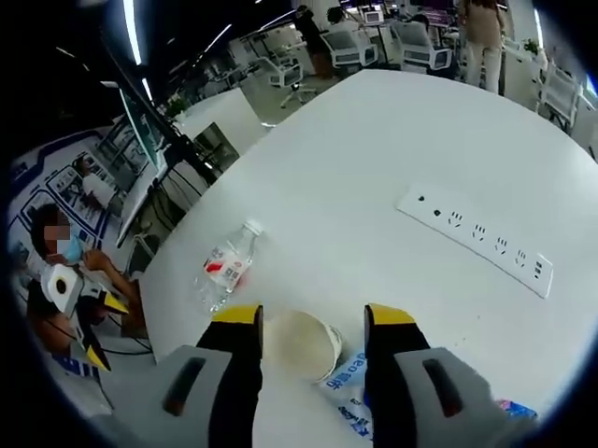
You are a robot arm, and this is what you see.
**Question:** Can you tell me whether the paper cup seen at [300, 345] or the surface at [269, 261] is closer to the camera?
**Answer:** Of the paper cup seen at [300, 345] and the surface at [269, 261], the lower depth value goes to the paper cup seen at [300, 345].

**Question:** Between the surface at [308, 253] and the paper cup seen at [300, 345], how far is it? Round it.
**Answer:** Going straight from the paper cup seen at [300, 345] to the surface at [308, 253] covers 6in.

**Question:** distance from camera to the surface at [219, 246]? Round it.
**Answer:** The z-distance from the camera to the surface at [219, 246] is 11in.

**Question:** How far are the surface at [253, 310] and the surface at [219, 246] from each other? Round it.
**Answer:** The distance from the surface at [253, 310] to the surface at [219, 246] is 9in.

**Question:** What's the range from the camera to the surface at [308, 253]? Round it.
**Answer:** Seen from the camera, the surface at [308, 253] lies at a depth of 11in.

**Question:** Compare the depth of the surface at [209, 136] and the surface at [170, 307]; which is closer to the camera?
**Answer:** Between the surface at [209, 136] and the surface at [170, 307], the one that comes first in depth is the surface at [170, 307].

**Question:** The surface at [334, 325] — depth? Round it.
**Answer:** The camera depth at the surface at [334, 325] is 8in.

